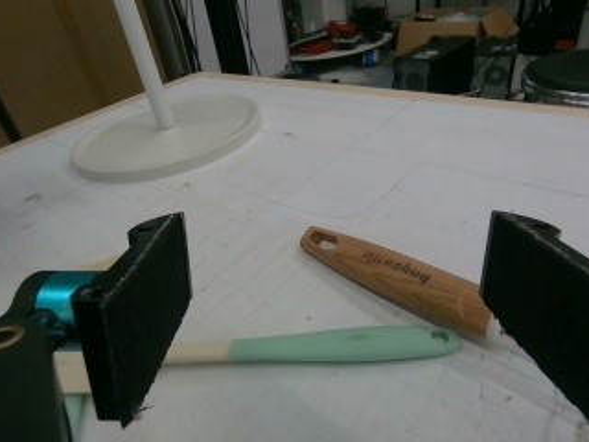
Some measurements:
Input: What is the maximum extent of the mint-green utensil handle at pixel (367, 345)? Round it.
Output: 11 centimetres.
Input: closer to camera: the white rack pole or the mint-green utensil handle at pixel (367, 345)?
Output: The mint-green utensil handle.
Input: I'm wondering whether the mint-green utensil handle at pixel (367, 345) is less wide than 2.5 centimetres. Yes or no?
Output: Yes.
